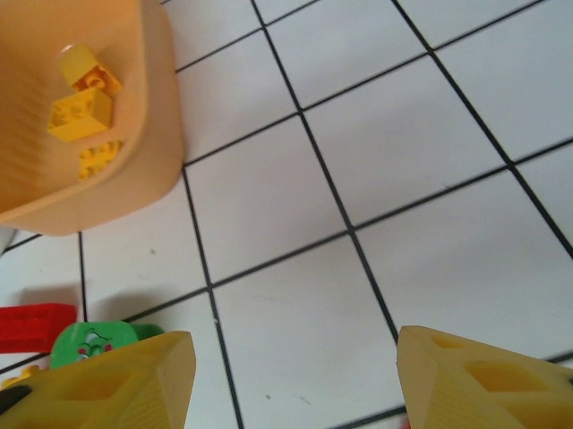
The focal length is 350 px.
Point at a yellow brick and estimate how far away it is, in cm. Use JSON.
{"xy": [81, 115], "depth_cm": 29.5}
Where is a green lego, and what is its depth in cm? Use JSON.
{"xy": [84, 340], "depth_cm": 21.1}
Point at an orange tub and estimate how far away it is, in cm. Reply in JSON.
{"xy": [45, 200], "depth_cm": 21.3}
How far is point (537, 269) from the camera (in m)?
0.183
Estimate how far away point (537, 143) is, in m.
0.204
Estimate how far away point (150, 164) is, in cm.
23.2
